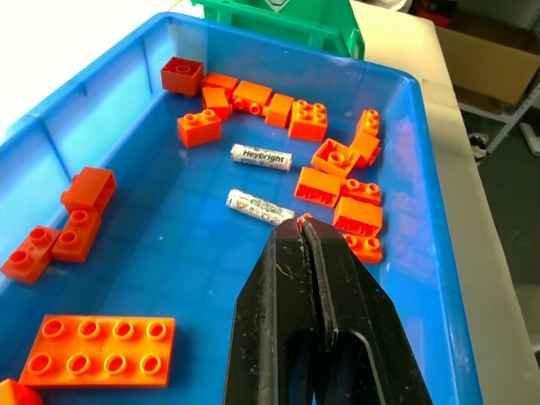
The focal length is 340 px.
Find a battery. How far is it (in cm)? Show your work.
Location: (242, 153)
Endpoints: (231, 151), (291, 162)
Span in the image = √((291 - 231)² + (162 - 151)²) = 61 px
Actual span ≈ 4.7 cm
Distance = focal length × actual span / span in the image = 340 × 4.7 / 61 = 26.2 cm
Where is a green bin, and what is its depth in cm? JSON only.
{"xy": [325, 29], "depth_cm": 27.9}
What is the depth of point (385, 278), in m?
0.21
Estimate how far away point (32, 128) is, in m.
0.17
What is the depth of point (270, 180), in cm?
25.6
